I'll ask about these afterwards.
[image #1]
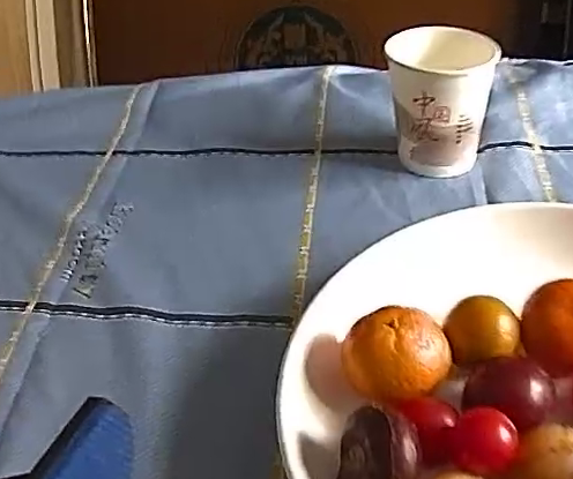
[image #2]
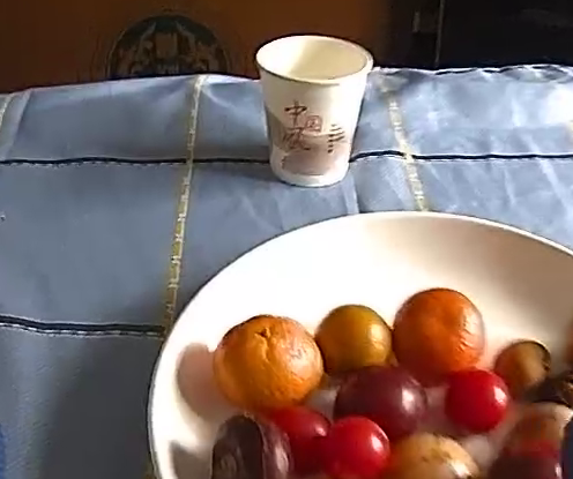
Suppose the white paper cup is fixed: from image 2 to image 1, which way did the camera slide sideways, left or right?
left
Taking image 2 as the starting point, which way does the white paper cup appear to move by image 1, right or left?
right
